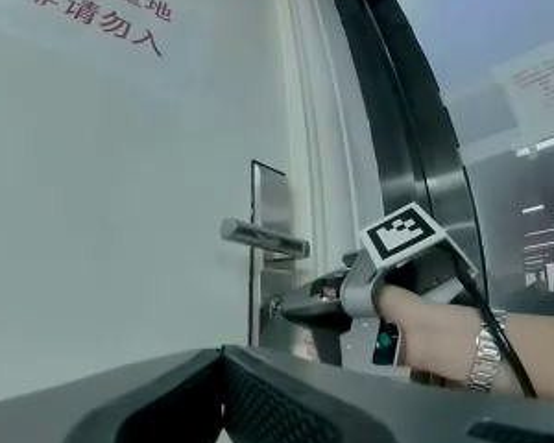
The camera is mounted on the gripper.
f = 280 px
[request] Camera distance of the spot at x=192, y=89? In cm, please. Answer in a sentence.
[reply] The camera is separated from the spot at x=192, y=89 by 33.6 cm.
[request] I need the actual distance from the spot at x=192, y=89 to the spot at x=457, y=362, not the on-screen one. In cm, please. Answer in a sentence.
[reply] The real-world distance between the spot at x=192, y=89 and the spot at x=457, y=362 is approximately 40.5 cm.
[request] Straight-line distance, the spot at x=128, y=390 to the spot at x=80, y=155? In cm, please. Answer in a sentence.
[reply] The spot at x=80, y=155 lies at a distance from the spot at x=128, y=390 of about 23.4 cm.
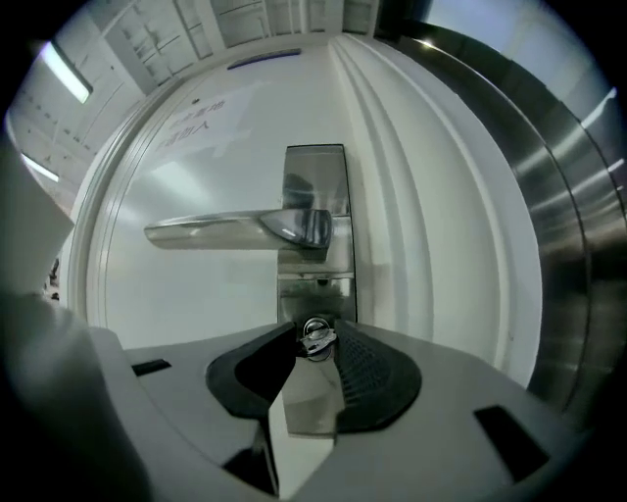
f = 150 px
[request] Camera distance of the spot at x=265, y=252? In cm, please. Answer in a sentence.
[reply] The camera is separated from the spot at x=265, y=252 by 13.8 cm.
[request] I need the actual distance from the steel lock plate at x=315, y=175 to the lever handle at x=226, y=230, not the on-screen one. In cm, please. Answer in a sentence.
[reply] The real-world distance between the steel lock plate at x=315, y=175 and the lever handle at x=226, y=230 is approximately 11.0 cm.
[request] Straight-line distance, the spot at x=380, y=313 to the spot at x=399, y=140? In cm, please. Answer in a sentence.
[reply] The spot at x=399, y=140 lies at a distance from the spot at x=380, y=313 of about 16.3 cm.
